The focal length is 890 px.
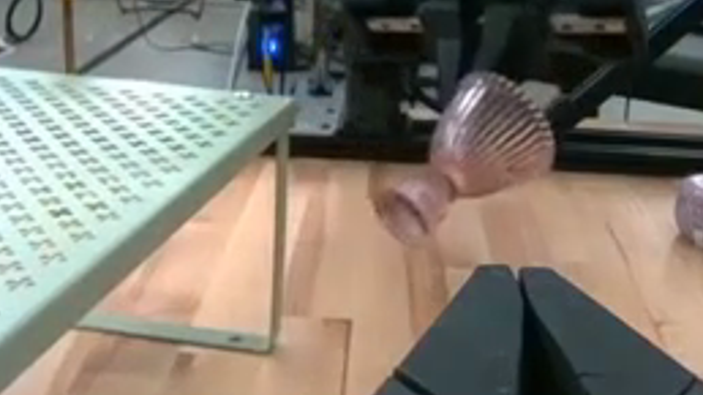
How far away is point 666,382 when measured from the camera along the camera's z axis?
0.073 meters

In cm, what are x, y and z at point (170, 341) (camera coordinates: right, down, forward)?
(-7.5, 6.0, 38.5)

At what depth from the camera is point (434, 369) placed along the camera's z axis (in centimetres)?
7.7

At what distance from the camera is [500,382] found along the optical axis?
7.4cm

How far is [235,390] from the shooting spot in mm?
355

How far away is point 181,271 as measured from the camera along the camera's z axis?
1.420 feet

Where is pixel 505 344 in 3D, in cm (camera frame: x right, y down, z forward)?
(1.5, 1.4, 8.2)

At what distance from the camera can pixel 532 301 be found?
0.093 meters

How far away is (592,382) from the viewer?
7.4cm

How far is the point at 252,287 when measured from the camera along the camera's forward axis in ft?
1.384

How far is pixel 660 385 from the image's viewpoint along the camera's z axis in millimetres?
72
